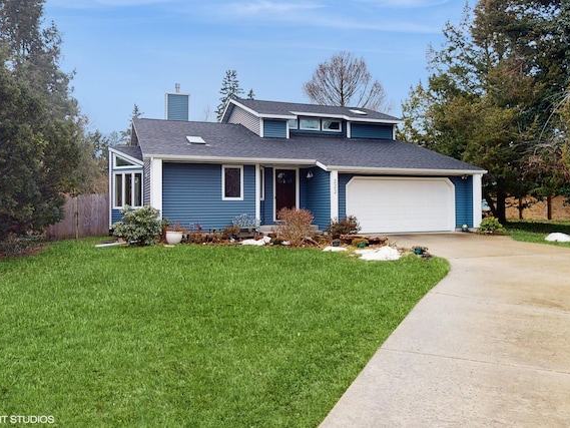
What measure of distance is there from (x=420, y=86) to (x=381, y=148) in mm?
8031

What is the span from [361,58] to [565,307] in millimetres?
29010

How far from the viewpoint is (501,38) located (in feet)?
66.6

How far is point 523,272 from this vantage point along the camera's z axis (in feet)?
26.4

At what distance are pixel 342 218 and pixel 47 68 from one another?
24483mm

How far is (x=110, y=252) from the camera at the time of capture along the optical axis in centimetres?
1020

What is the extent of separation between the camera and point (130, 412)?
317 centimetres

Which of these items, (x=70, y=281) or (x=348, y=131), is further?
(x=348, y=131)

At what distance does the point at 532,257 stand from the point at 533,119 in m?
11.8

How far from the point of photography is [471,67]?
2192 cm

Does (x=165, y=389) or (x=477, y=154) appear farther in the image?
(x=477, y=154)

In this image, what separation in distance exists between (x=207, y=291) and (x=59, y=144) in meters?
7.18

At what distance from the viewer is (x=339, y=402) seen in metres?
3.22

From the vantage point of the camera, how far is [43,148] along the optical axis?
10421 mm

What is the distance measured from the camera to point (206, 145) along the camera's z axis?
14.1 m

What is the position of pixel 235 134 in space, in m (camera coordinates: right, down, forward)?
(-1.84, -2.97, 16.43)

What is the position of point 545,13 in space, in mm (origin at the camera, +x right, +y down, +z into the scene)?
(11718, -9012, 19471)

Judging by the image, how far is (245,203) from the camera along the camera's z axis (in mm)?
13899

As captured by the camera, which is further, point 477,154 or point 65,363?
point 477,154

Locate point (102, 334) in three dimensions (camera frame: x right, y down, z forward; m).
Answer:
(-1.97, 1.30, 4.77)

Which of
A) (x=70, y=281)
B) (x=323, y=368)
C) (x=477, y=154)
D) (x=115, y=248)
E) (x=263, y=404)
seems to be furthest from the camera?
(x=477, y=154)

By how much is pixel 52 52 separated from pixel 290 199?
23474 millimetres

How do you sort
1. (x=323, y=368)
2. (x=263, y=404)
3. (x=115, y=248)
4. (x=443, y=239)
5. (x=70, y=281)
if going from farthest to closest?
(x=443, y=239) → (x=115, y=248) → (x=70, y=281) → (x=323, y=368) → (x=263, y=404)
